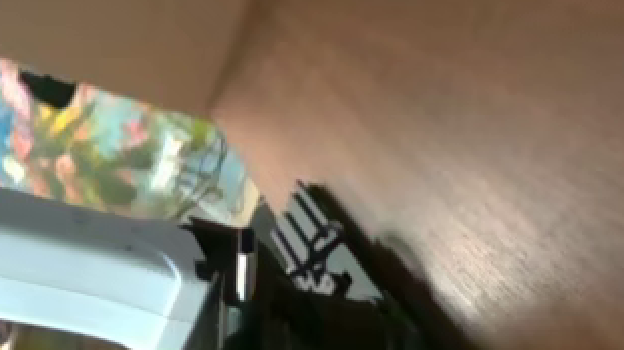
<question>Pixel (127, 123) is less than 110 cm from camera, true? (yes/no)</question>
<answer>No</answer>
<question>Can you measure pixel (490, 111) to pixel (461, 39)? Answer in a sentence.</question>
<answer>From pixel (490, 111) to pixel (461, 39) it is 7 cm.</answer>
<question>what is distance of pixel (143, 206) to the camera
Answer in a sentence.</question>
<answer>The estimated depth of pixel (143, 206) from the camera is 279 cm.</answer>
